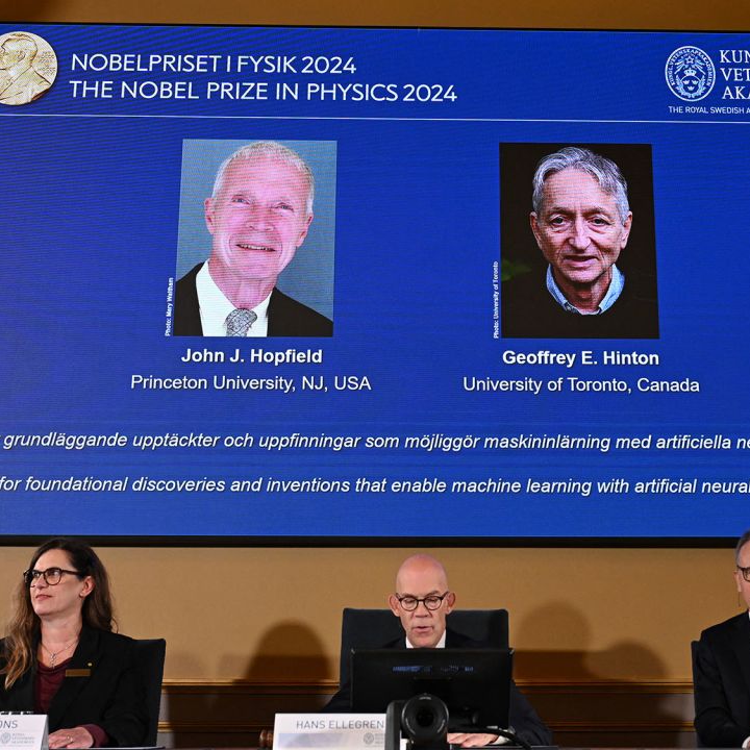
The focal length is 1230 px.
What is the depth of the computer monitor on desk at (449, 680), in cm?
284.6
